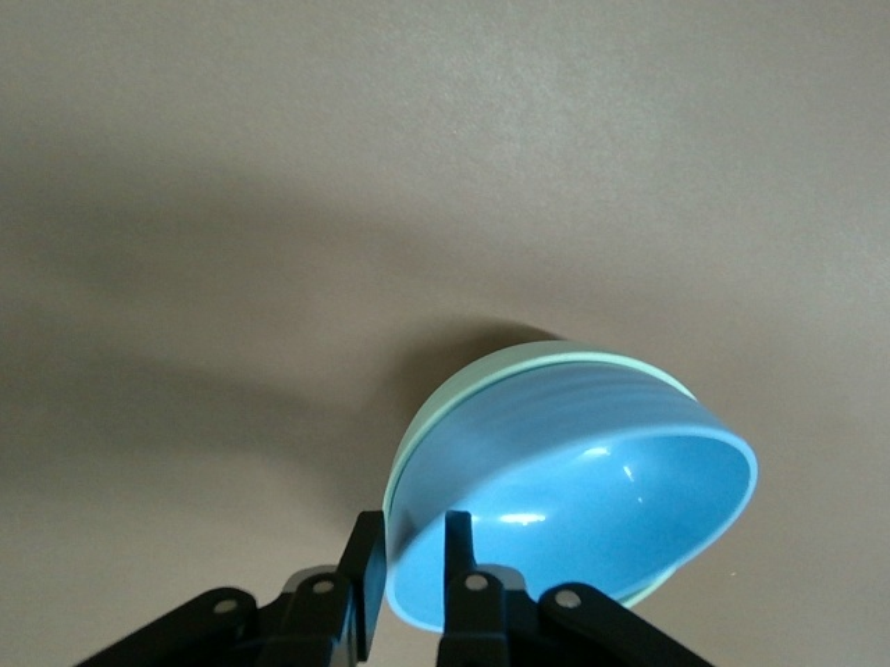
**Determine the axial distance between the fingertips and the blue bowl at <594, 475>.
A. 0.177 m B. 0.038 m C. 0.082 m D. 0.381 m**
C. 0.082 m

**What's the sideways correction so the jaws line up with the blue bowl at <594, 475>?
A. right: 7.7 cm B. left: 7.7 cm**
A. right: 7.7 cm

